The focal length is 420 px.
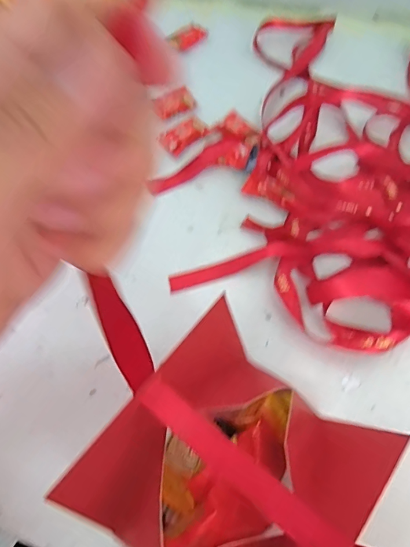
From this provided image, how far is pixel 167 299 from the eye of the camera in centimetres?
38.7

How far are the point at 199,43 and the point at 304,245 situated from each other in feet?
1.132

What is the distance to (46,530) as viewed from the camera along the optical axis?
0.297 metres

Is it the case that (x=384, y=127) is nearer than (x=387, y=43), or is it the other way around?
(x=384, y=127)

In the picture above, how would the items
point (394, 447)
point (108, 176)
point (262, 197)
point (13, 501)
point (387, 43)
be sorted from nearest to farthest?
point (108, 176) < point (394, 447) < point (13, 501) < point (262, 197) < point (387, 43)

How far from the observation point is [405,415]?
1.070 ft

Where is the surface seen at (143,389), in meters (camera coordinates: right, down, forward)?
(-0.037, 0.070, 0.252)

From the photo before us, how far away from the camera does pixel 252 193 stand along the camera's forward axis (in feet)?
1.425

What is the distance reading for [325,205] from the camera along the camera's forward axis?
0.420 m

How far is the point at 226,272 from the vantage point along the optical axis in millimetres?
393

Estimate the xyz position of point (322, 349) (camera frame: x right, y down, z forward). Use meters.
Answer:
(0.101, 0.065, 0.358)

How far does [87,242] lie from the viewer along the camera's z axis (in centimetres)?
12.4

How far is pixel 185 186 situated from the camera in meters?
0.447

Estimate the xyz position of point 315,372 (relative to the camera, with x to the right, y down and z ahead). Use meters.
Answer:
(0.092, 0.082, 0.347)

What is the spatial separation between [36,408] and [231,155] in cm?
31.0

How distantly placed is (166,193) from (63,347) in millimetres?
189

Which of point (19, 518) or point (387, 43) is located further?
point (387, 43)

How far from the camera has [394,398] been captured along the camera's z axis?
1.092 ft

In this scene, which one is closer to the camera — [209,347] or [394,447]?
[394,447]

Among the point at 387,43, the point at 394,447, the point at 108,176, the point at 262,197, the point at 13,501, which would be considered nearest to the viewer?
the point at 108,176

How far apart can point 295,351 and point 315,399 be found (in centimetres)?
4.3

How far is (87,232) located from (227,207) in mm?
323

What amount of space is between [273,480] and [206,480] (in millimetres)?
43
